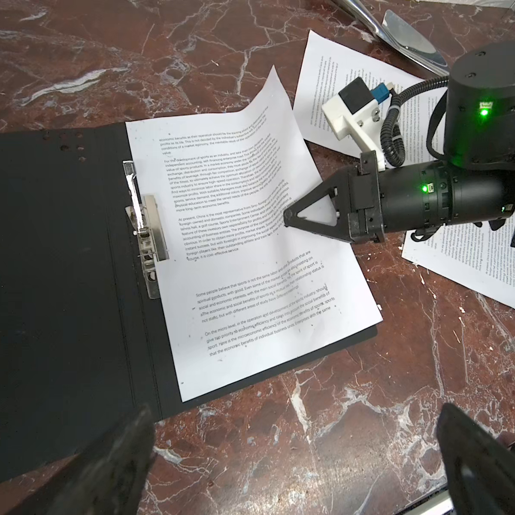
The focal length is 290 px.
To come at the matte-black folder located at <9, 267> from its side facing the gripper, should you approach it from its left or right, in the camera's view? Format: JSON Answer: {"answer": "right"}
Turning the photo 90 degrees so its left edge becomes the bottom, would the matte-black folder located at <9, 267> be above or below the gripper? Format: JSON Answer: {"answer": "below"}
